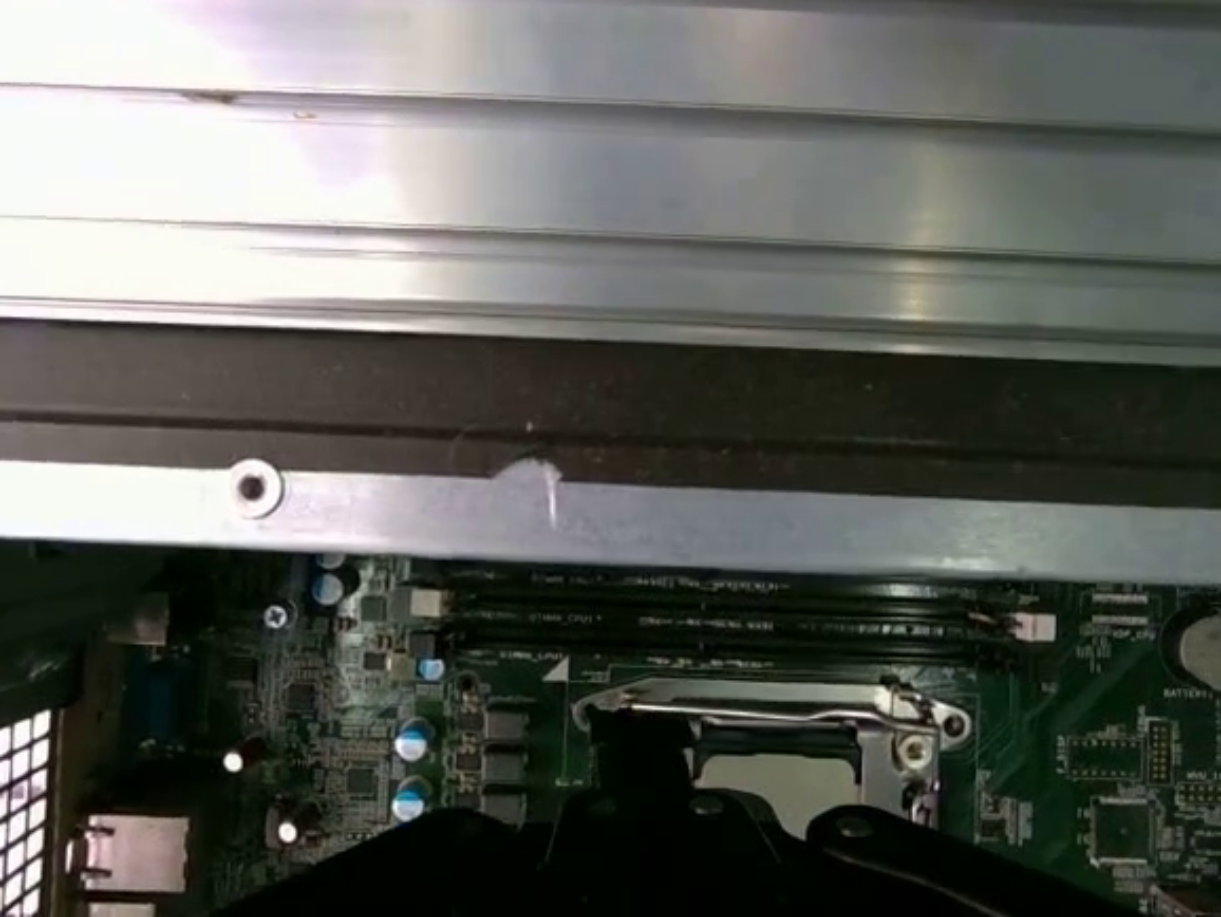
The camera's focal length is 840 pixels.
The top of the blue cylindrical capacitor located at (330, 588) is 0.046 m above the work surface.
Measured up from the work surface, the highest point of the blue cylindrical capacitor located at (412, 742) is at 0.050 m.
